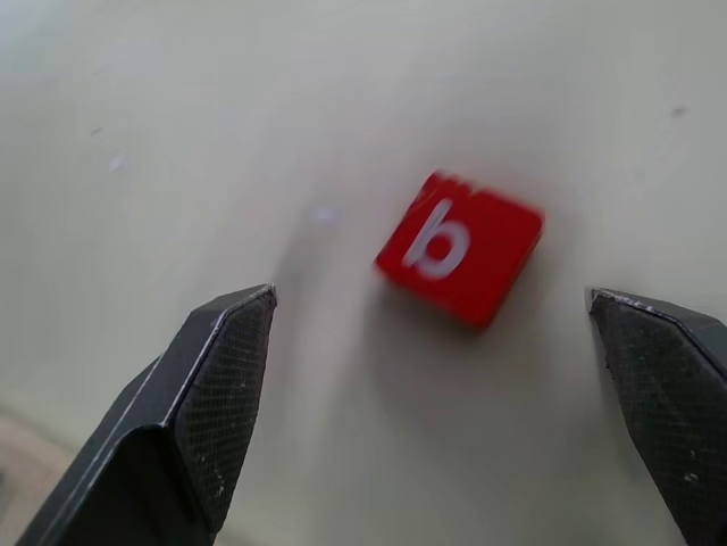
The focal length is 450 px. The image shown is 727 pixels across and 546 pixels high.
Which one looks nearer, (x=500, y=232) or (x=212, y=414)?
(x=212, y=414)

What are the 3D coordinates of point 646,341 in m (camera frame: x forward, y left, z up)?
(0.078, -0.051, -0.012)

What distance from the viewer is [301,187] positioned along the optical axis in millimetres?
127

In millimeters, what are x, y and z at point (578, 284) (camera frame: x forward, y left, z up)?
(101, -50, -3)

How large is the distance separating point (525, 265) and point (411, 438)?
0.047 m

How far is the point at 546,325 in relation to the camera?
9.9 centimetres

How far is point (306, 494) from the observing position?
95mm

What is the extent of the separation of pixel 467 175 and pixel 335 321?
5.0 cm

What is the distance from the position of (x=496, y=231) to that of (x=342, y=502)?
2.61 inches

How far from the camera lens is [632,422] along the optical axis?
0.274 feet

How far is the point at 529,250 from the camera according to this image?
0.325 feet

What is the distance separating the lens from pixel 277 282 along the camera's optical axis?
0.118m

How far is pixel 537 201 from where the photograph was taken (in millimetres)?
109

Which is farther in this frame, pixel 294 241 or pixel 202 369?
pixel 294 241

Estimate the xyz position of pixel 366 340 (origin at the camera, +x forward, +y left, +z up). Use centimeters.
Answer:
(10.7, -0.2, -1.6)

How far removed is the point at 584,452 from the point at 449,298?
40 mm

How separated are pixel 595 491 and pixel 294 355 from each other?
69mm

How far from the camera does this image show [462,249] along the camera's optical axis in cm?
9.8

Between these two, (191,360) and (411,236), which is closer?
(191,360)

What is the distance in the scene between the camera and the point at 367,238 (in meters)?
0.116

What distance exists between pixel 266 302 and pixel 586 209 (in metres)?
0.078
